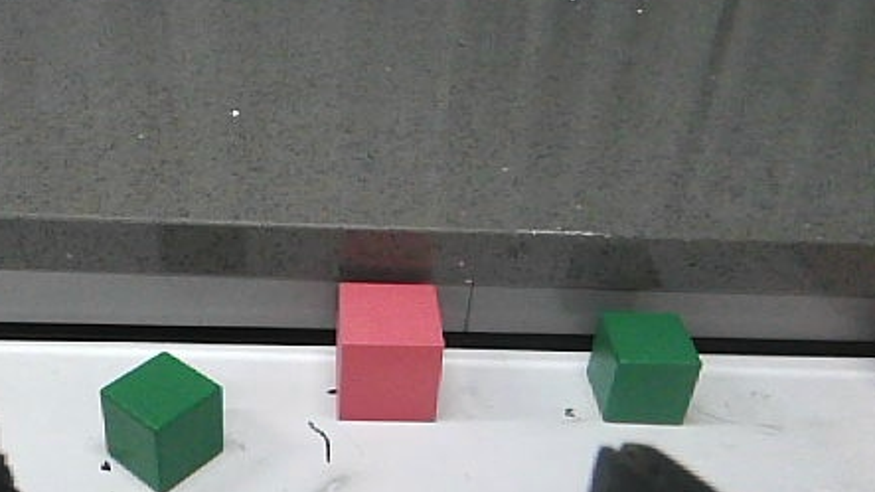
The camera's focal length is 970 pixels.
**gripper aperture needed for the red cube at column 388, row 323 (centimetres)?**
5.8 centimetres.

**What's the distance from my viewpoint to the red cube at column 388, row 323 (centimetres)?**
56.3 centimetres.

